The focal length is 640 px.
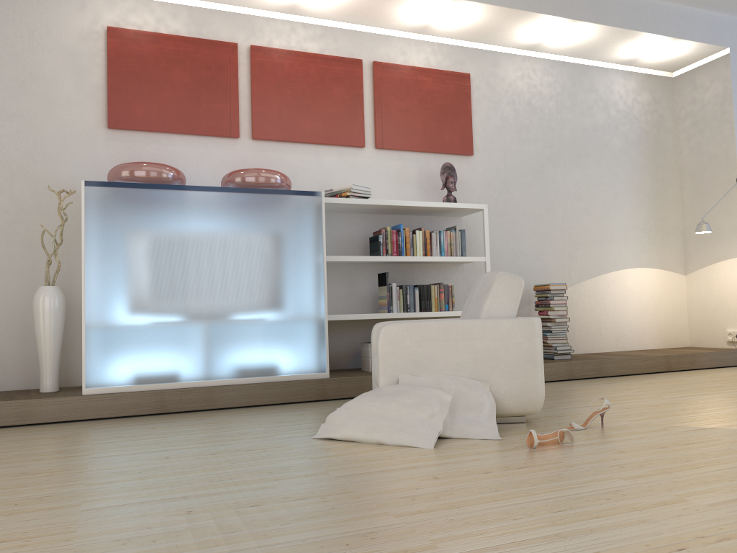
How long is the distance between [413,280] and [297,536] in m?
4.09

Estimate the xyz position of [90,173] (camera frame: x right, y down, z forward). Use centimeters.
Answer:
(-211, -78, 483)

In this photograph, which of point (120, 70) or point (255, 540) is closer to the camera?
point (255, 540)

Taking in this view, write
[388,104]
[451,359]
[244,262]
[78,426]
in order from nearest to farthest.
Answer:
[451,359], [78,426], [244,262], [388,104]

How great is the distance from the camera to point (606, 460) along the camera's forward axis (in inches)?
102

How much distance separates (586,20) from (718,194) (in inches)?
93.3

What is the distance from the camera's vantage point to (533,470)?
246 centimetres

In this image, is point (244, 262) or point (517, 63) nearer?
point (244, 262)

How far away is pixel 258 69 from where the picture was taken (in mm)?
5343

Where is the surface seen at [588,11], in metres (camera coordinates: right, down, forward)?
(2.02, -2.44, 5.86)

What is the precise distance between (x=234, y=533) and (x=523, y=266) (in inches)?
192

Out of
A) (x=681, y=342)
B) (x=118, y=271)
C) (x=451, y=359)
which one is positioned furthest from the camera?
(x=681, y=342)

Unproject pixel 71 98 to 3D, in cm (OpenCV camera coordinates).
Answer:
(-224, -135, 482)

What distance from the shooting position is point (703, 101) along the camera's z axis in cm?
682

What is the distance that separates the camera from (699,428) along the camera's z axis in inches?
126

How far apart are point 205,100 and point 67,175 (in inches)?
47.7

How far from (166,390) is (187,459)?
4.90 ft

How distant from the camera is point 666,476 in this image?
2321 millimetres

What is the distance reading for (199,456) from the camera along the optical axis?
9.57ft

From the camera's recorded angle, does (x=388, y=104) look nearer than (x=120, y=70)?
No

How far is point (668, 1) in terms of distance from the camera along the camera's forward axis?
6237 mm

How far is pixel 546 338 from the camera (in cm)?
586

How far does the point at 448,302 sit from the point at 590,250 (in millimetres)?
2003
